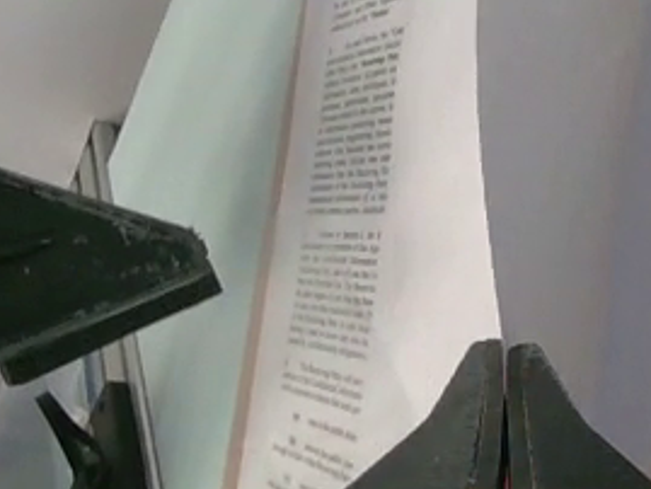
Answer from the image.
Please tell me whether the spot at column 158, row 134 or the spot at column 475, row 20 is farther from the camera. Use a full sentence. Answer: Of the spot at column 158, row 134 and the spot at column 475, row 20, the one sitting further away is the spot at column 158, row 134.
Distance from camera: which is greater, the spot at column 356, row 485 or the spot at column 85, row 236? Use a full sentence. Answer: Ranking the spot at column 356, row 485 and the spot at column 85, row 236 by depth, the farther comes out as the spot at column 85, row 236.
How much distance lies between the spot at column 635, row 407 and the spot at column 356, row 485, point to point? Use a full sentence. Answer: As the crow flies, the spot at column 635, row 407 to the spot at column 356, row 485 is 12.8 centimeters.
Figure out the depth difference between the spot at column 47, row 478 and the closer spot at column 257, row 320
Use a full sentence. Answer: The difference in camera distance, the spot at column 47, row 478 minus the spot at column 257, row 320, is 22.1 centimeters.
